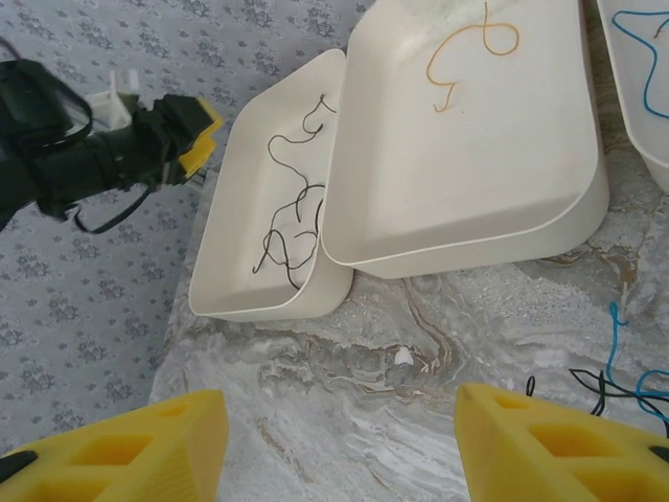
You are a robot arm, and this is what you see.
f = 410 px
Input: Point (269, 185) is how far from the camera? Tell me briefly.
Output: Seen from the camera, point (269, 185) lies at a depth of 0.682 m.
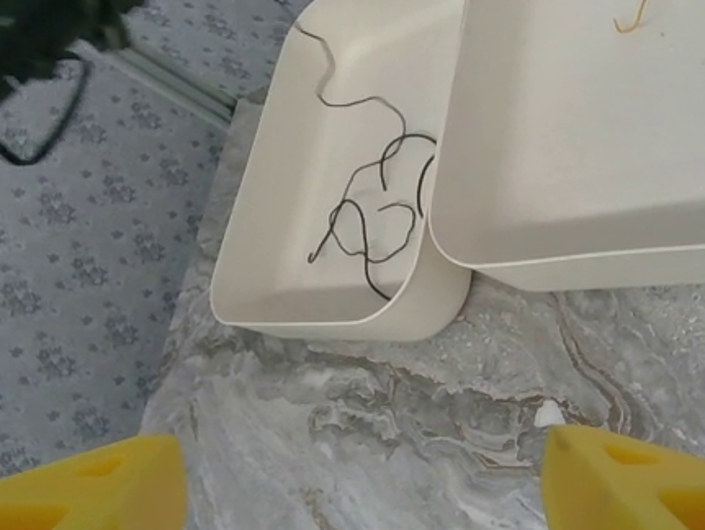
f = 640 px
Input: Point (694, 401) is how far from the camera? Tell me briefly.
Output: Seen from the camera, point (694, 401) lies at a depth of 0.346 m.
